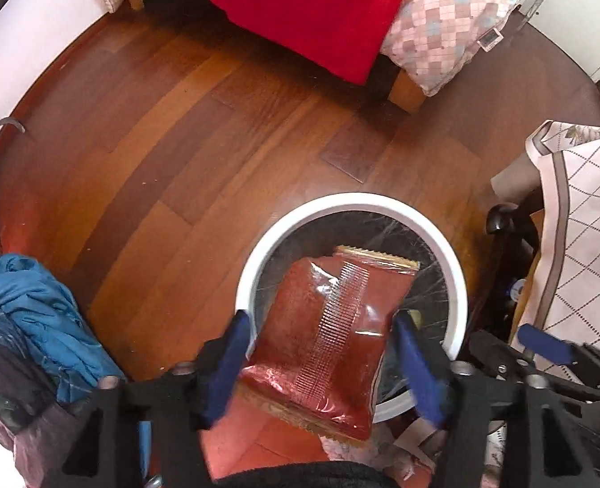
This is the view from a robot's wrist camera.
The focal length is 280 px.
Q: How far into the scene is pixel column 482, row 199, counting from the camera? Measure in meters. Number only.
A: 0.593
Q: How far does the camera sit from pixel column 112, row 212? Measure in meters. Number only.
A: 0.562
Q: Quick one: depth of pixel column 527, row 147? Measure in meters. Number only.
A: 0.384
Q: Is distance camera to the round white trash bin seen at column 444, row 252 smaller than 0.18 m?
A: No
